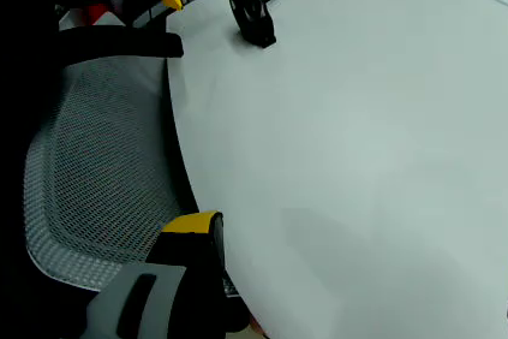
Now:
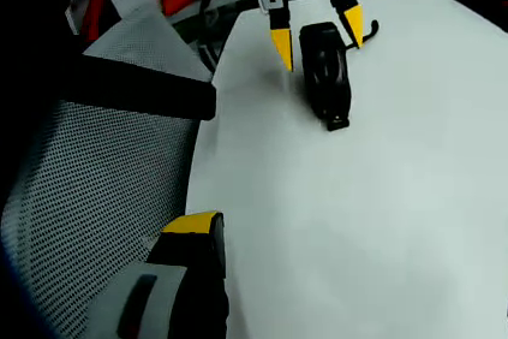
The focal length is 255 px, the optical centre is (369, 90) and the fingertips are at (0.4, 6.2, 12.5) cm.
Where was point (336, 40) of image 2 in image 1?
out of view
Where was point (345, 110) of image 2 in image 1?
[271, 32]
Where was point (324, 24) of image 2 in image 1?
out of view
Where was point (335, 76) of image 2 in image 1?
[259, 11]
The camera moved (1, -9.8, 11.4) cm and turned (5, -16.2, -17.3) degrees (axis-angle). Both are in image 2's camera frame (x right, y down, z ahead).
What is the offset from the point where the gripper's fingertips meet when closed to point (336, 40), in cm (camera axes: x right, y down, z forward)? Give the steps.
Match in image 1: out of view, so can't triangulate
Depth ≈ 26.5 cm
Right of the camera = (x − centre x) × depth / focal length = (336 − 369) × 26.5 / 255 = -3.4 cm
Down from the camera = (y − centre y) × depth / focal length = (40 − 90) × 26.5 / 255 = -5.2 cm
Offset = (right, down, depth) − fingertips = (-3.4, -5.2, 26.5) − (0.4, 6.2, 12.5) = (-3.8, -11.4, 14.0) cm
Between the fingers? no
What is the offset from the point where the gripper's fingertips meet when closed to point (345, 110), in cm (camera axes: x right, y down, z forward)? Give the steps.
Match in image 1: (271, 32)
Lens distortion: too large to triangulate
Depth ≈ 26.2 cm
Right of the camera = (x − centre x) × depth / focal length = (345 − 369) × 26.2 / 255 = -2.5 cm
Down from the camera = (y − centre y) × depth / focal length = (110 − 90) × 26.2 / 255 = 2.1 cm
Offset = (right, down, depth) − fingertips = (-2.5, 2.1, 26.2) − (0.4, 6.2, 12.5) = (-2.9, -4.1, 13.7) cm
Between the fingers? no
